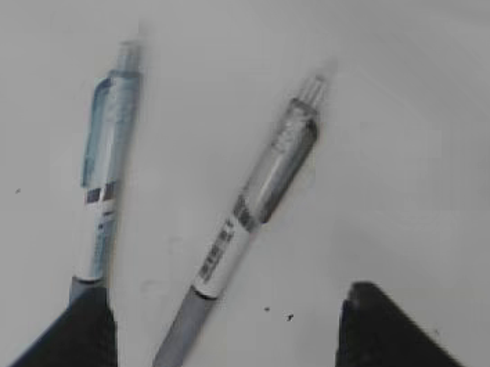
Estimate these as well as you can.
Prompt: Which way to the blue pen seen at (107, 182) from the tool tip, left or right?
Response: Left.

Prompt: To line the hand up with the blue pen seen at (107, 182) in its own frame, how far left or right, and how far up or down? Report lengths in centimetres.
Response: 4.3 cm to the left, then 4.3 cm down.

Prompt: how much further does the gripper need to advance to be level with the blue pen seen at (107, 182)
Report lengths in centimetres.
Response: 14.0 cm.

